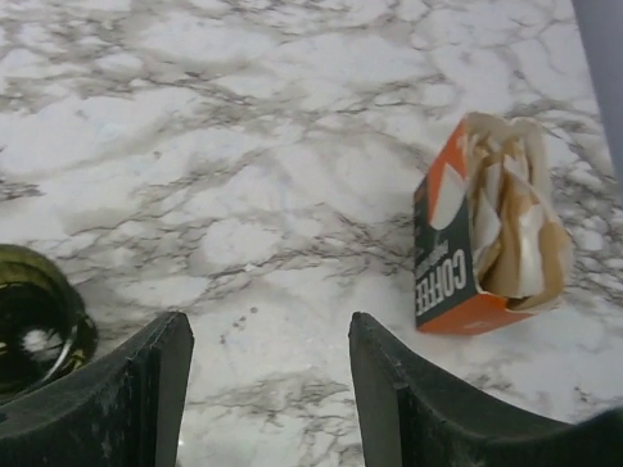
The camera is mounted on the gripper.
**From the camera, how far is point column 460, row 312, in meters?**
0.357 meters

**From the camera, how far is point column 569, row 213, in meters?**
0.507 meters

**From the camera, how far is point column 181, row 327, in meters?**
0.137 meters

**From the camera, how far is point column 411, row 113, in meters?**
0.517 meters

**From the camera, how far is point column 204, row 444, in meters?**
0.378 meters

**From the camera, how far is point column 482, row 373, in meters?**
0.436 meters

